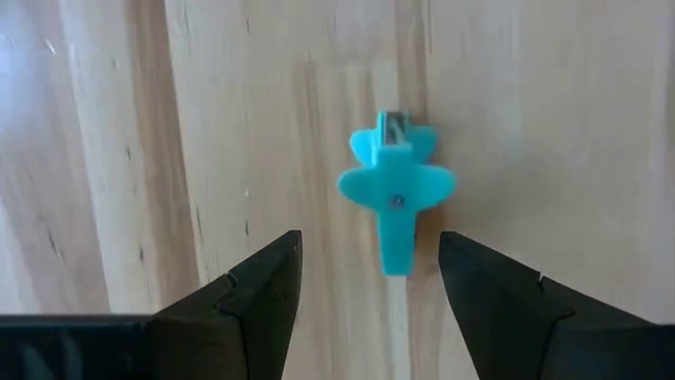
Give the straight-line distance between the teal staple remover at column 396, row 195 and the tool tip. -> Something like 2.1 centimeters.
